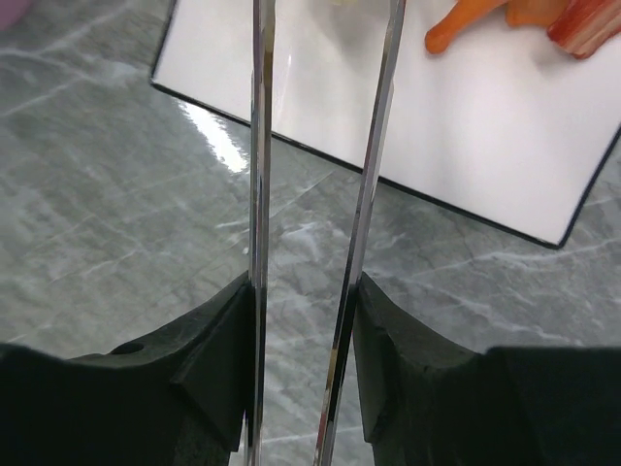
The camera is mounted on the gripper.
Measured in 3D, the distance from point (x=400, y=390) to point (x=522, y=222) is 157mm.
From the camera's viewpoint, the farther of point (x=586, y=43) and point (x=58, y=170) is point (x=58, y=170).
The camera sees point (x=404, y=162) at a depth of 189mm.
The depth of point (x=302, y=403) is 257mm.
